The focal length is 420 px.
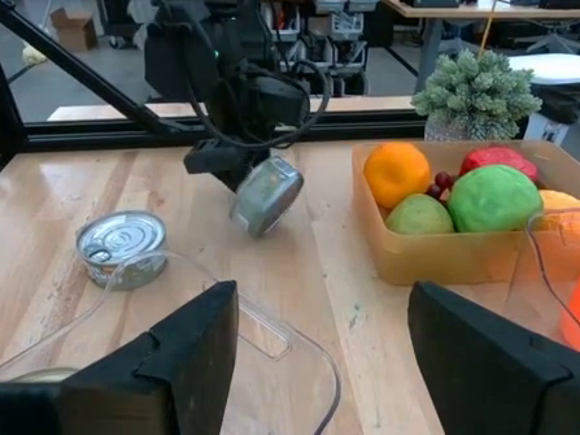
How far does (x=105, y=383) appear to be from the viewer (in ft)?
0.186

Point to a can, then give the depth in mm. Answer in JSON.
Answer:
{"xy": [264, 198], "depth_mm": 417}

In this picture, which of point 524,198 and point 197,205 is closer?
point 524,198

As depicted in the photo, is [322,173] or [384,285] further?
[322,173]

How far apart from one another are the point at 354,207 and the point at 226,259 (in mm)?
169

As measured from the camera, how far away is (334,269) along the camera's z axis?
42.4cm

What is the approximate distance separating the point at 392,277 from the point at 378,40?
359.7cm

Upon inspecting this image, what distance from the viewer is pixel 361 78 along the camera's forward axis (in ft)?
7.368

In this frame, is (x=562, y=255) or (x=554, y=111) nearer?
(x=562, y=255)

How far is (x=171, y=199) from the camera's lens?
1.727 ft

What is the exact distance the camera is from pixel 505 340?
2.81 inches

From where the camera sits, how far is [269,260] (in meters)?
0.434

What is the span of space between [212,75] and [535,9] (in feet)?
7.278

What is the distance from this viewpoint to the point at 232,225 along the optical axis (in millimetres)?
485

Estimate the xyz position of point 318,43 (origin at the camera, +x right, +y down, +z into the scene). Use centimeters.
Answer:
(14.6, -90.0, 219.7)

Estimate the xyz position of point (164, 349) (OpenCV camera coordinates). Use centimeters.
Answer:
(-2.0, 2.1, 6.7)

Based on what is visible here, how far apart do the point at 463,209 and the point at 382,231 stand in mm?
78

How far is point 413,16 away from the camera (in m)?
1.956
